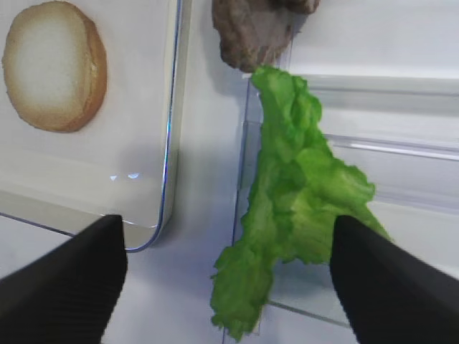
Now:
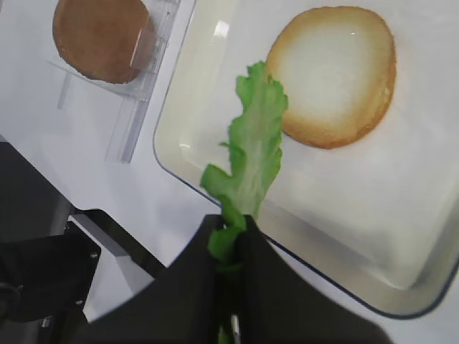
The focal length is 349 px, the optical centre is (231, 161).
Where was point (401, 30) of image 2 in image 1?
[99, 14]
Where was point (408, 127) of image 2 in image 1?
[125, 95]
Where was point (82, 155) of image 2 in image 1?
out of view
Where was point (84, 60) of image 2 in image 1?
out of view
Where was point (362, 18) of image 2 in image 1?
[60, 9]
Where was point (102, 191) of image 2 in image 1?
out of view
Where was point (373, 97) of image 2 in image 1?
[84, 75]
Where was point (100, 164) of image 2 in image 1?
out of view
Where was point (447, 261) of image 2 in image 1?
[174, 195]
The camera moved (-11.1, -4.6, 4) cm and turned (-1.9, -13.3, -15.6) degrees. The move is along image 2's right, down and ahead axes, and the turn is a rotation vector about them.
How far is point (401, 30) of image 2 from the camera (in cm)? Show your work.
Match in image 1: (99, 14)
Lens distortion: small
With the camera's turn undone = (99, 14) rotated by (1.9, 13.3, 15.6) degrees = (227, -11)
Shift in x = 227 - 401 = -174 px
Pixels from centre = 227 - 231 = -4 px
Depth = (focal length * move right - pixels from centre * move ahead) / shift = (349 * (-11.1) - (-4) * 4) / (-174) = (-3873.9 - (-16)) / (-174) = -3857.9 / (-174) = 22.2 cm
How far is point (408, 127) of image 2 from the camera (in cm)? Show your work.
Match in image 1: (125, 95)
Lens distortion: small
With the camera's turn undone = (125, 95) rotated by (1.9, 13.3, 15.6) degrees = (230, 71)
Shift in x = 230 - 408 = -178 px
Pixels from centre = 230 - 231 = -1 px
Depth = (focal length * move right - pixels from centre * move ahead) / shift = (349 * (-11.1) - (-1) * 4) / (-178) = (-3873.9 - (-4)) / (-178) = -3869.9 / (-178) = 21.7 cm
